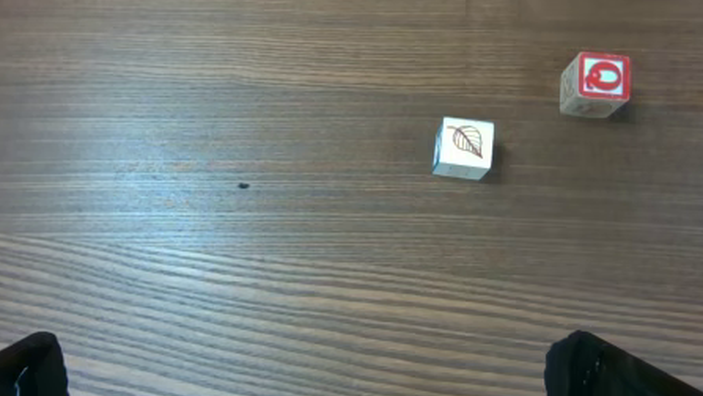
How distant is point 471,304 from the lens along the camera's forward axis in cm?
31.9

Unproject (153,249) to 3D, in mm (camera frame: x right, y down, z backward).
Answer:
(-132, 34, -332)

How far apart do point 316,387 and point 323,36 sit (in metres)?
0.23

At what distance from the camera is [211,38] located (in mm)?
363

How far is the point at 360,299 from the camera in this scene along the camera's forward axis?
322mm

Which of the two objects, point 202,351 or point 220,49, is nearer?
point 202,351

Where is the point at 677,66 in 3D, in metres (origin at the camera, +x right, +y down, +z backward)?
(0.214, -0.087, -0.346)

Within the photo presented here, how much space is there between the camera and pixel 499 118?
0.34 meters

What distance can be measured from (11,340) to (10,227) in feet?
0.25

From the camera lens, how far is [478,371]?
311 mm

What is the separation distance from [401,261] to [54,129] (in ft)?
0.86

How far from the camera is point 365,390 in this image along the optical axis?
0.31 metres

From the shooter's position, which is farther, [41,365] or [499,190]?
[499,190]

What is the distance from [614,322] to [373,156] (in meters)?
0.17

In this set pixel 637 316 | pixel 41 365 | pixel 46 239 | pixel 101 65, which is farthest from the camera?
pixel 101 65

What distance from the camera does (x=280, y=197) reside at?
1.105 ft

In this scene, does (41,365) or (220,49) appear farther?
(220,49)

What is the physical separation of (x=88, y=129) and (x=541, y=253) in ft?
1.04

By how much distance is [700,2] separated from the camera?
1.166ft

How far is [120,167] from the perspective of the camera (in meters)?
0.34

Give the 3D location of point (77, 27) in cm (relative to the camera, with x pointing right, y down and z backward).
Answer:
(-20.9, -13.0, -37.0)

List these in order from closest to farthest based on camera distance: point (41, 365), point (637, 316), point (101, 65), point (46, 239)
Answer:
point (41, 365)
point (637, 316)
point (46, 239)
point (101, 65)

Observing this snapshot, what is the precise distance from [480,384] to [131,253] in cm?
23.5
